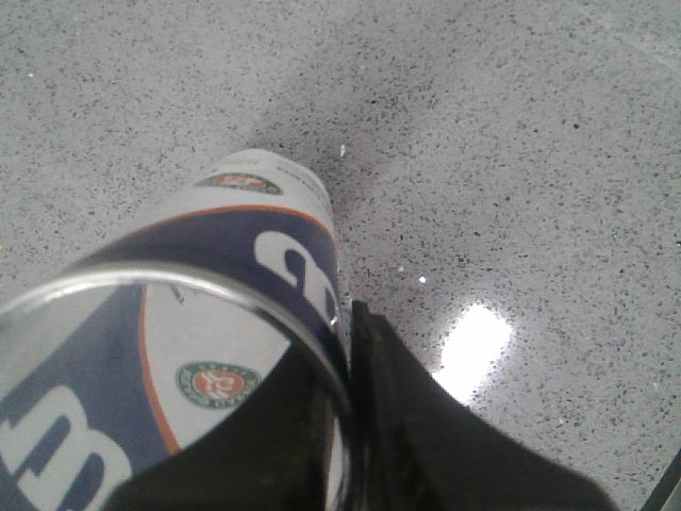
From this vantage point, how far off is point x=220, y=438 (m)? About 0.073 metres.
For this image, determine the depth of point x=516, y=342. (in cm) The camera is 28.3 centimetres from point x=516, y=342.
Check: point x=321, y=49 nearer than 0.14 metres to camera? no
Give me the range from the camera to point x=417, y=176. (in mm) Its depth is about 301 millimetres.
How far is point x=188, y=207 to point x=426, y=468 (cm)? Just about 9.3 centimetres.
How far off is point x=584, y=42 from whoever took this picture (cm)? Roughly 30.5 centimetres.
